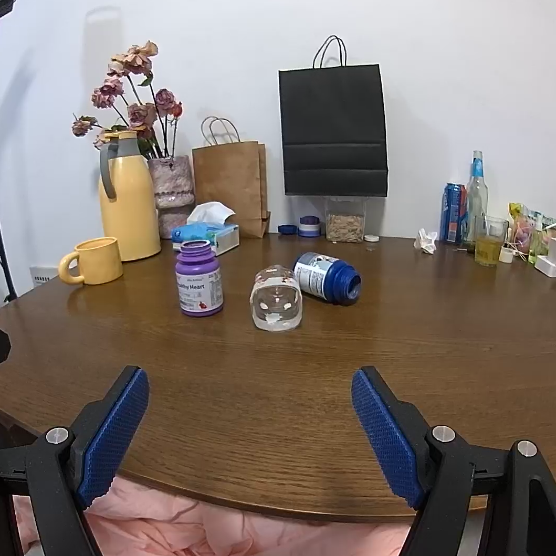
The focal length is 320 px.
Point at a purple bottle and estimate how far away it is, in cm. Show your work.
Position in the image: (198, 265)
Opposite edges: (177, 280), (220, 276)
Size in the image = sqrt((220 - 177)^2 + (280 - 276)^2) = 43 px
Real size ≈ 5.9 cm
Depth = focal length * real size / size in the image = 320 * 5.9 / 43 = 43.9 cm
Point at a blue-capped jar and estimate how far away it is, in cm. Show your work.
Position in the image: (326, 278)
Opposite edges: (294, 267), (361, 289)
Size in the image = sqrt((361 - 294)^2 + (289 - 267)^2) = 71 px
Real size ≈ 10.5 cm
Depth = focal length * real size / size in the image = 320 * 10.5 / 71 = 47.3 cm
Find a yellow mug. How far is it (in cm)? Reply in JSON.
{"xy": [98, 256], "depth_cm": 57.7}
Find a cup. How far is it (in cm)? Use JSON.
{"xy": [492, 226], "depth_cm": 64.8}
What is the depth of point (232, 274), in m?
0.61
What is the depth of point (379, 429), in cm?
8.8
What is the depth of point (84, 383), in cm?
31.0
